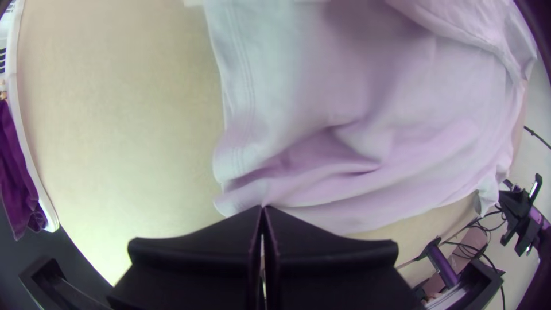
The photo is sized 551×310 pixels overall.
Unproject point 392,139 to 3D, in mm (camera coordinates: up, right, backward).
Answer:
(14, 100, -127)

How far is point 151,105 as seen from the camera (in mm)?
113

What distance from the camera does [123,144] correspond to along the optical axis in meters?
0.123

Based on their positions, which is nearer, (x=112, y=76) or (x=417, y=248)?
(x=112, y=76)

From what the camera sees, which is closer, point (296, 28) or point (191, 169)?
point (296, 28)

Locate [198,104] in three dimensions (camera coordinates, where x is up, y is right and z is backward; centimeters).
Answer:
(3.4, -4.0, -11.6)

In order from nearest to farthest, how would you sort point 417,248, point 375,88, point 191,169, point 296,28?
point 296,28, point 375,88, point 191,169, point 417,248

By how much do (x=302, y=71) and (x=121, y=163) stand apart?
5.74 inches

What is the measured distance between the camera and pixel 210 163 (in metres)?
0.135

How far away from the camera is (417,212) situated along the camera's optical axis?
18.1 cm

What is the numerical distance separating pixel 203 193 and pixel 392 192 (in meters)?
0.167

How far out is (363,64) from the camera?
10.3cm

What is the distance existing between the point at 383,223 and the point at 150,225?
242mm

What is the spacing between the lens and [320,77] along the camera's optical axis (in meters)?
0.101

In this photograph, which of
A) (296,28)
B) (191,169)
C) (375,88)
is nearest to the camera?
(296,28)

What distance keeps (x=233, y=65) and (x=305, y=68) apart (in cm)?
4.0

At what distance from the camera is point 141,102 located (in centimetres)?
11.1

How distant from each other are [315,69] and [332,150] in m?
0.054

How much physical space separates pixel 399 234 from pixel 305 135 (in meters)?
0.209

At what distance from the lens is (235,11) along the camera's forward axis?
84mm

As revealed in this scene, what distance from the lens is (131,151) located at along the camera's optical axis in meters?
0.126

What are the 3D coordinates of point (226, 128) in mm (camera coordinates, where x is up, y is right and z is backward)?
(19, -22, -121)

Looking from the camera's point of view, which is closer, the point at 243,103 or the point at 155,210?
the point at 243,103
